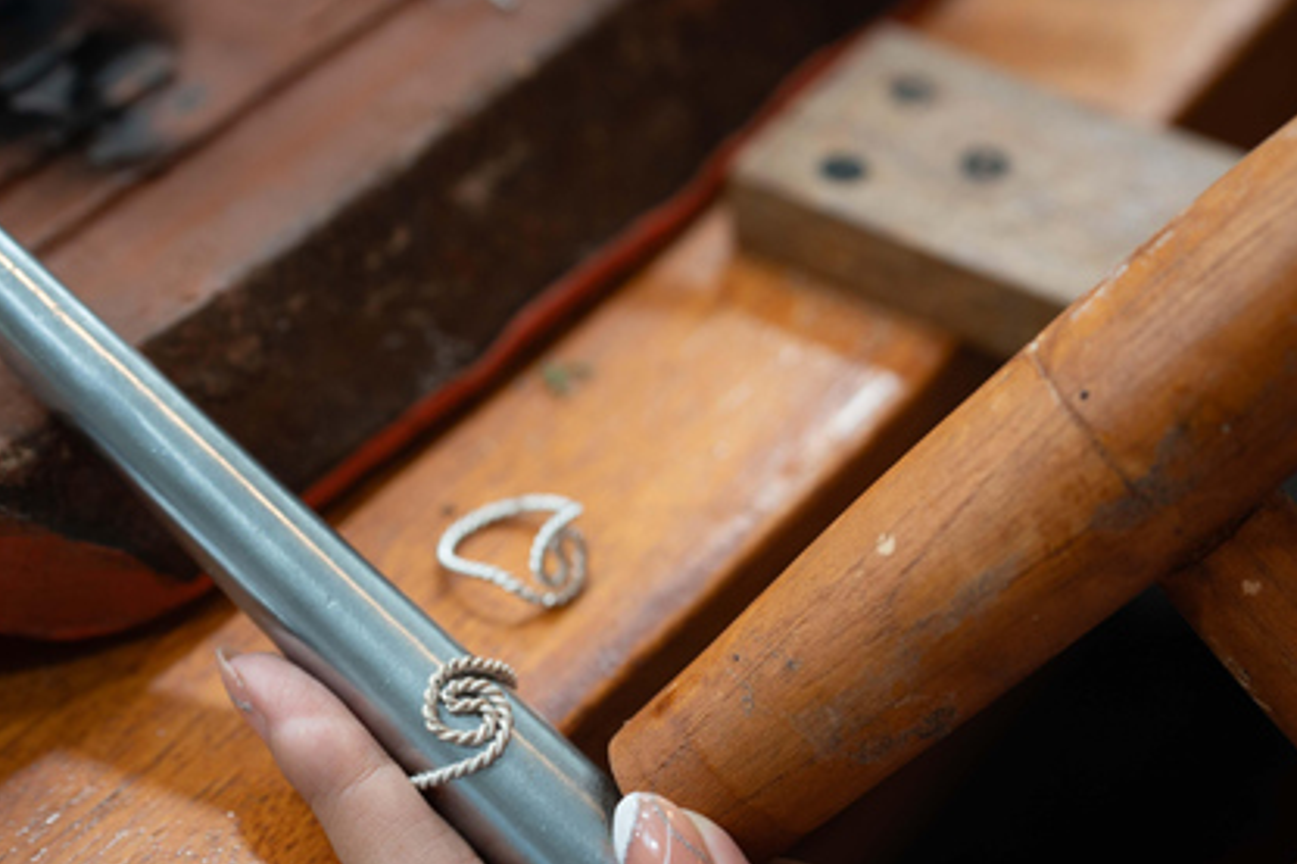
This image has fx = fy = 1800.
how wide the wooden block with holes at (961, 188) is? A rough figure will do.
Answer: 2 inches
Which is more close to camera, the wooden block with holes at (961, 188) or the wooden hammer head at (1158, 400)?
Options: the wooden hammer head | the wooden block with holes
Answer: the wooden hammer head
